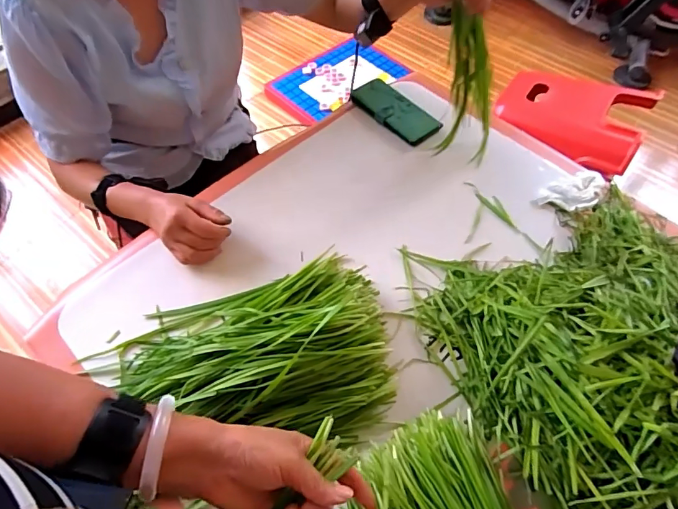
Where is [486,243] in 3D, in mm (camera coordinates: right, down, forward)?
(222, -16, 669)

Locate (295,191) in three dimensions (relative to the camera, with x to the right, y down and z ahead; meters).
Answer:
(-0.066, -0.097, 0.684)

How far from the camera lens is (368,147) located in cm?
75.0

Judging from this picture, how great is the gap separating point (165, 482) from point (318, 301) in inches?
9.36

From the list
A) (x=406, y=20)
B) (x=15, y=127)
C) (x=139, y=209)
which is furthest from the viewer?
(x=406, y=20)

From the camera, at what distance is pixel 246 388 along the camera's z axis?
0.468m

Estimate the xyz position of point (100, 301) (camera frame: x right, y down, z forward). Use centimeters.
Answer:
(-32.9, 6.4, 61.1)

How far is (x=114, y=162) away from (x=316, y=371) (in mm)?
590

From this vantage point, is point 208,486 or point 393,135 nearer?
point 208,486

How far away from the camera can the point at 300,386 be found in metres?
0.485

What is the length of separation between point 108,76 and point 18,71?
119 mm

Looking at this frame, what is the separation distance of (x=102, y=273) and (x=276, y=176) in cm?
28.6

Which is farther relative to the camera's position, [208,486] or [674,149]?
[674,149]

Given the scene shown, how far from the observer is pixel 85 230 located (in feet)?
5.051

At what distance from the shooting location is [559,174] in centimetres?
74.4

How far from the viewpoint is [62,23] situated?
0.600 metres

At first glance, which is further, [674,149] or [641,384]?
[674,149]

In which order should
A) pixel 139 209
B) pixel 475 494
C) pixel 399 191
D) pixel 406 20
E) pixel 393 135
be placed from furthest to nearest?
pixel 406 20
pixel 393 135
pixel 399 191
pixel 139 209
pixel 475 494

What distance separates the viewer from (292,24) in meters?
2.178

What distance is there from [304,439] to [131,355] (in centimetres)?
27.3

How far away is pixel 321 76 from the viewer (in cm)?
195.9

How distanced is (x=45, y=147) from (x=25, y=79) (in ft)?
0.327

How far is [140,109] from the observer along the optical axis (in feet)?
2.299
